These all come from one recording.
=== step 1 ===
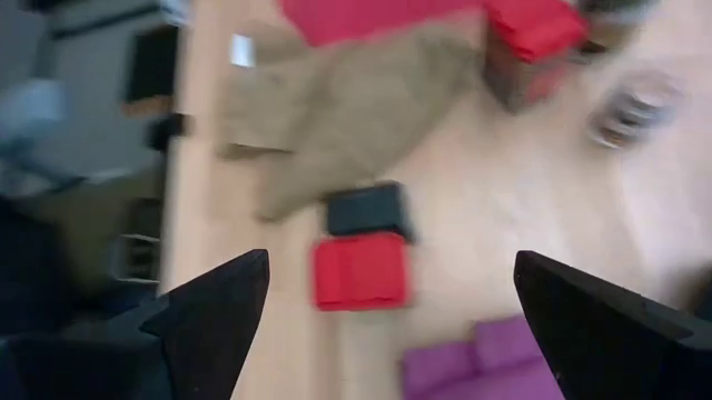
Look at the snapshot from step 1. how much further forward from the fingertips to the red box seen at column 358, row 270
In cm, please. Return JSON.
{"result_cm": 10.7}

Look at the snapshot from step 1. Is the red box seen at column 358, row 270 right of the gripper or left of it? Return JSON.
{"result": "left"}

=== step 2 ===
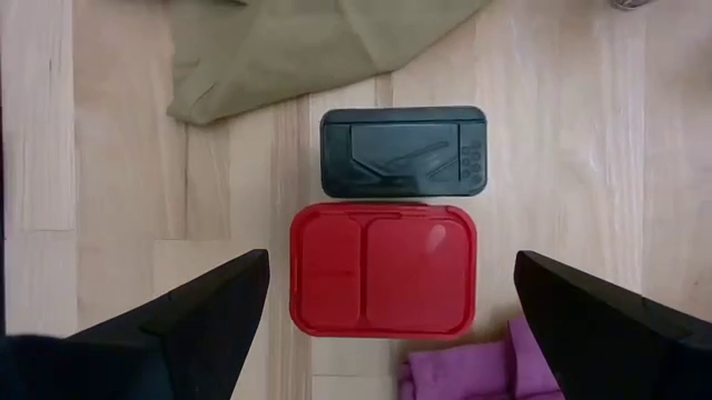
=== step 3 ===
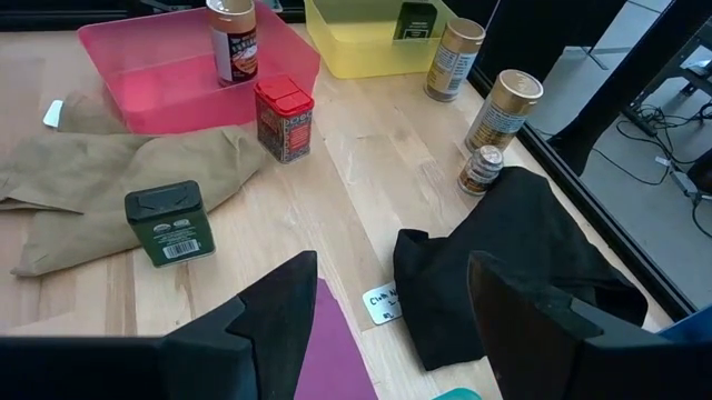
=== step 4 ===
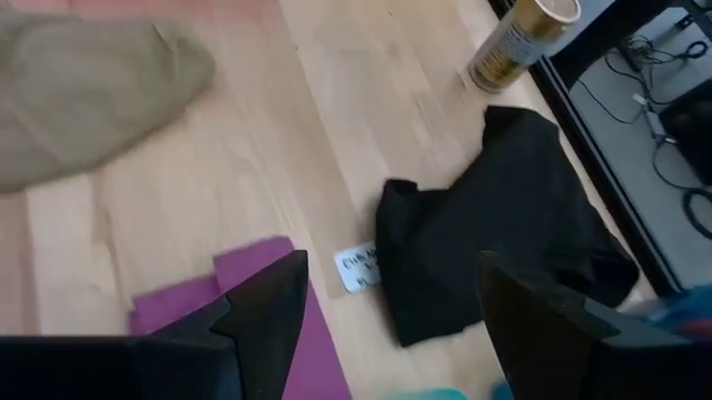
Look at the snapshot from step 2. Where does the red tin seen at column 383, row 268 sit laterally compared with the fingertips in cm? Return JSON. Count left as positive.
{"left_cm": 0.2}

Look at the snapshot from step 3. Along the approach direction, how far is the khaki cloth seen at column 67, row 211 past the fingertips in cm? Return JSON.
{"result_cm": 23.1}

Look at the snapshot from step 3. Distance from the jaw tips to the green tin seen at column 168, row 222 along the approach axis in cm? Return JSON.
{"result_cm": 18.1}

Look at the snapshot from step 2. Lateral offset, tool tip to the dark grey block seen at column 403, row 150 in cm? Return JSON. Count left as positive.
{"left_cm": -0.5}

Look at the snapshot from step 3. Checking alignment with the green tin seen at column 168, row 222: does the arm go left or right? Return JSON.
{"result": "left"}

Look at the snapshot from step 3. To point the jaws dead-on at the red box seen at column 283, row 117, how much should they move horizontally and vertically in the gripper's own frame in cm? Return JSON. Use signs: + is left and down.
{"left_cm": 9.4, "down_cm": -0.4}

